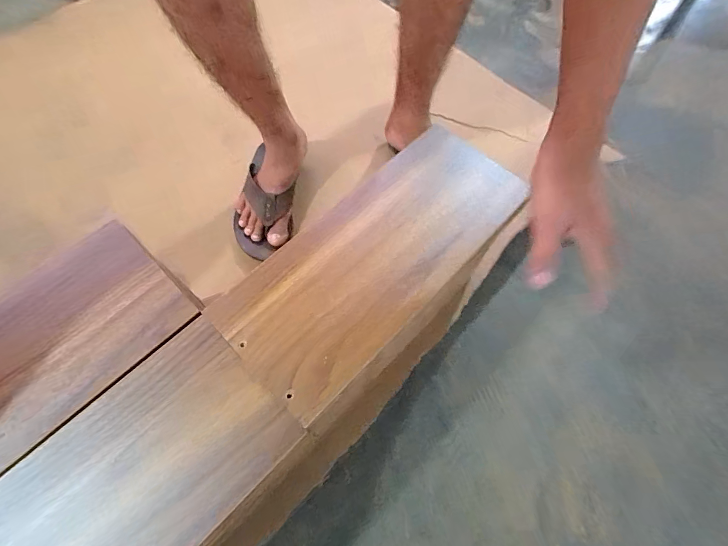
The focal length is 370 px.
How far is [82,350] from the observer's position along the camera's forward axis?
0.333 m

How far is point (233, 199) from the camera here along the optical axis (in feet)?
3.242

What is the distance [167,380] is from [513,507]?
60.0 centimetres

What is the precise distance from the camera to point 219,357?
33.7 cm

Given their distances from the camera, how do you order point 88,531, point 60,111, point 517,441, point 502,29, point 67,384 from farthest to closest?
point 502,29, point 60,111, point 517,441, point 67,384, point 88,531

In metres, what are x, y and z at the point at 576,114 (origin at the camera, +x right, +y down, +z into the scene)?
(0.162, -0.121, 0.286)

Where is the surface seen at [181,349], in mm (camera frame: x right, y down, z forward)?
(-165, 69, 339)

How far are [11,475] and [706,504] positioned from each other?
959mm

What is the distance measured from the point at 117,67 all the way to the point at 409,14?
0.823m

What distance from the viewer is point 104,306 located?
351 millimetres

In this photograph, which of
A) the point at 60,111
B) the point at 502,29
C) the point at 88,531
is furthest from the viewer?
the point at 502,29

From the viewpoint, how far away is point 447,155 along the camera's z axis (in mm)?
436

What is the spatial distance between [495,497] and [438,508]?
10.1 centimetres

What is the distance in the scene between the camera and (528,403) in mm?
707

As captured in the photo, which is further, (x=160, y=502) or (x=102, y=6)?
(x=102, y=6)

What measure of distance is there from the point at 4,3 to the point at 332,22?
1.065 metres

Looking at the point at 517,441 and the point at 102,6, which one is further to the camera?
the point at 102,6

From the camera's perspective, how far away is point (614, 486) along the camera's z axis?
648mm

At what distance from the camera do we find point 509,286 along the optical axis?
2.627 feet

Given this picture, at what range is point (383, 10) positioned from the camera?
43.12 inches

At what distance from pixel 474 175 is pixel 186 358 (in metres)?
0.355

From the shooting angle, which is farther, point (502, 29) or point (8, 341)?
point (502, 29)

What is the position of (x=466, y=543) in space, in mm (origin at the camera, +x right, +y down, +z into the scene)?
(163, 430, 593)
